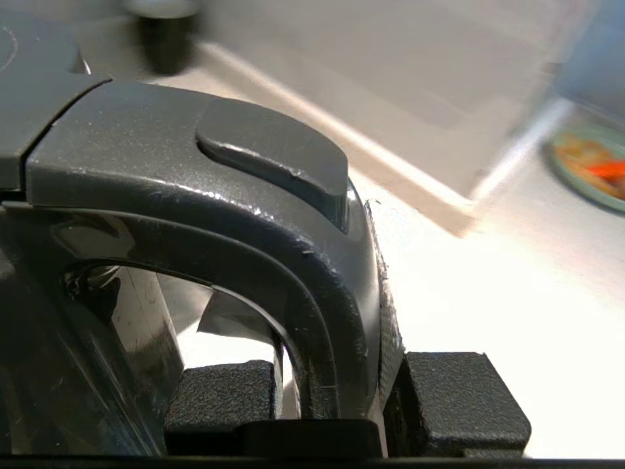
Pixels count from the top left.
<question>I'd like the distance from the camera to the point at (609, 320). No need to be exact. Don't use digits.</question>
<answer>Five hundred eleven millimetres</answer>
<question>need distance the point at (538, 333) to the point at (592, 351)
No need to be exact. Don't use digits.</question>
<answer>Sixty-four millimetres</answer>
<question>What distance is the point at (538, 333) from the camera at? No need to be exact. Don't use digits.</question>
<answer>Four hundred eighty-five millimetres</answer>
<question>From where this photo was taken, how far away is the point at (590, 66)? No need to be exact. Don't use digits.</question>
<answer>Six hundred twenty-one millimetres</answer>
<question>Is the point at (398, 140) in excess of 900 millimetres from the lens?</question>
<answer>No</answer>
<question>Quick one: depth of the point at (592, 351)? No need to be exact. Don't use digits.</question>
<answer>Four hundred eighty-eight millimetres</answer>
